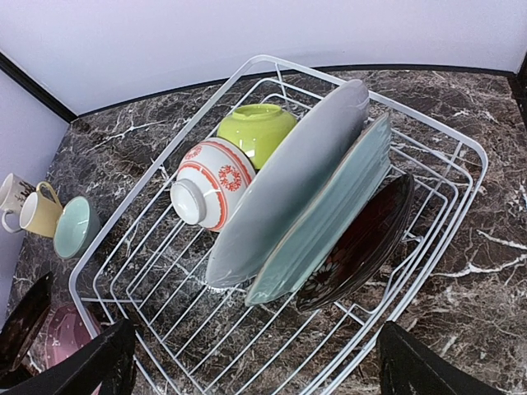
Q: How far must the end effector travel sideways and vertically to aim directly at the rack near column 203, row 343? Answer in meters. Digits only. Positive means left and down.
A: [0.07, 0.23]
Q: how far is the rack in front of gripper along the direction its pointing
Answer in meters. Digits only.
A: 0.16
